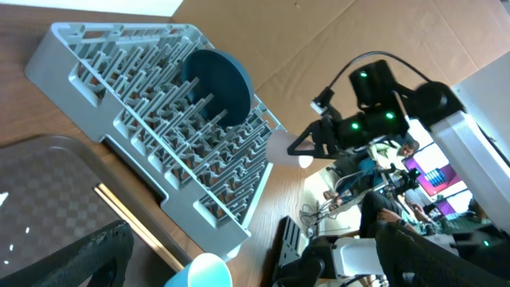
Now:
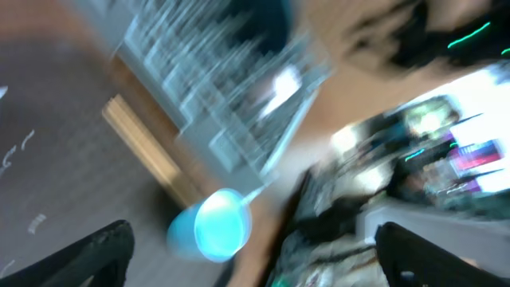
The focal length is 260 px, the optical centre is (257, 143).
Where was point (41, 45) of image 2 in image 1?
[40, 143]
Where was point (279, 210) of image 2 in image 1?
[263, 260]
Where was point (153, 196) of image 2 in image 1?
[145, 263]
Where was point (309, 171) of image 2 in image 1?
[287, 218]
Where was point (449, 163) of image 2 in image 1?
[420, 189]
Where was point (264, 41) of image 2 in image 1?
[230, 110]
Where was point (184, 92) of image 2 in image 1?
[165, 165]
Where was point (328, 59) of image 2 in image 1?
[288, 115]
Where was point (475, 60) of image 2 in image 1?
moved
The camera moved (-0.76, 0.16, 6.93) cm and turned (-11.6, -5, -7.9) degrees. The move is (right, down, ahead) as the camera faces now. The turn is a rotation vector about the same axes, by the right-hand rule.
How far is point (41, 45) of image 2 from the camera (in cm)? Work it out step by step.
Same point in image 1: (40, 143)
Lens distortion: small
With the camera's turn undone = (40, 143) rotated by (11.6, 5, 7.9) degrees = (75, 64)
Shift in x = 75 - 41 = 34 px
Pixels from centre = 75 - 257 = -182 px
Depth = (focal length * move right - pixels from centre * move ahead) / shift = (260 * (-0.76) - (-182) * 6.93) / 34 = (-197.6 - (-1261.26)) / 34 = 1063.66 / 34 = 31.3 cm
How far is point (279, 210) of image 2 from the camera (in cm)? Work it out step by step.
Same point in image 1: (263, 260)
Lens distortion: small
With the camera's turn undone = (263, 260) rotated by (11.6, 5, 7.9) degrees = (273, 203)
Shift in y = 203 - 210 = -7 px, too small to triangulate
Estimated depth ≈ 53.2 cm
